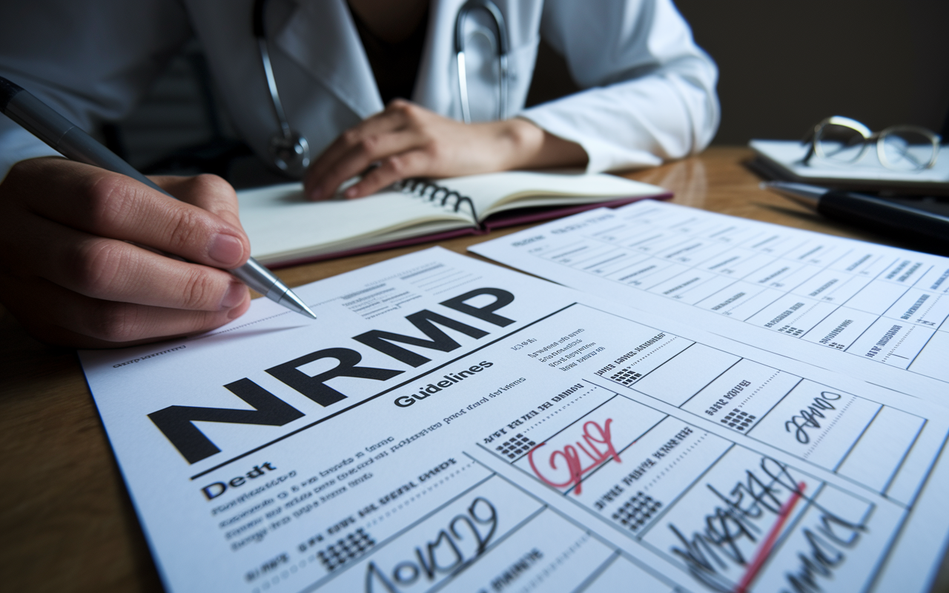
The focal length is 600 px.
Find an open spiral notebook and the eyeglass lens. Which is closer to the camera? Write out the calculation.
Open spiral notebook: at (420, 213), depth ~ 39.1 cm
Eyeglass lens: at (904, 149), depth ~ 57.4 cm
Compare the depths: 39.1 < 57.4
Answer: open spiral notebook
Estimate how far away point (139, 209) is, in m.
0.26
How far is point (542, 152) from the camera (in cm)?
51.6
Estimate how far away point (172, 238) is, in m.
0.27
